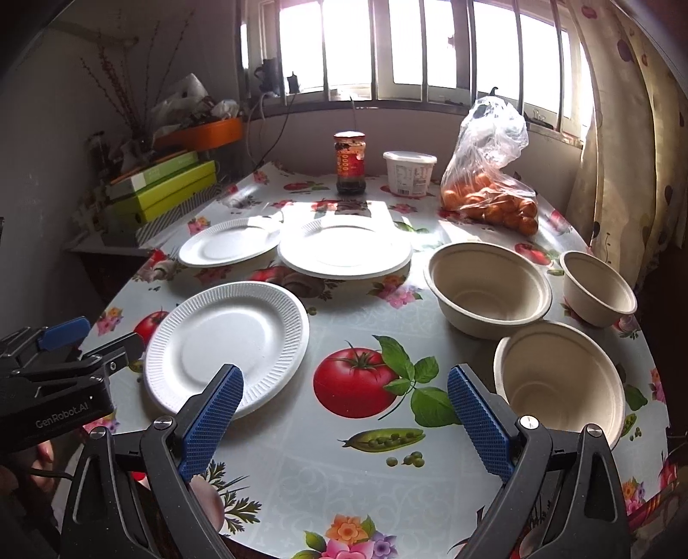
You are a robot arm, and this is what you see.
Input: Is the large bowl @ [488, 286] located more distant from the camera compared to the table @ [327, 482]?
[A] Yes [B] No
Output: A
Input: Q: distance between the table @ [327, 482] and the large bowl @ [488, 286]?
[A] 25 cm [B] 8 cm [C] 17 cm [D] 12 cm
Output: A
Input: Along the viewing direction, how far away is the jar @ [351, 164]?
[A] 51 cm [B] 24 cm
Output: A
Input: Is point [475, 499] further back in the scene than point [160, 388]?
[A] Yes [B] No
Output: B
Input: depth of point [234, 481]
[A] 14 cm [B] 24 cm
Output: A
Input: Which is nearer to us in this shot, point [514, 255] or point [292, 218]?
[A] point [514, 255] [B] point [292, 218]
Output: A
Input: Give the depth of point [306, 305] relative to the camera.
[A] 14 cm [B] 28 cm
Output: B
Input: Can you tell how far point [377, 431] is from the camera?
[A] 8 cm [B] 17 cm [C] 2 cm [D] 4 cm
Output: B
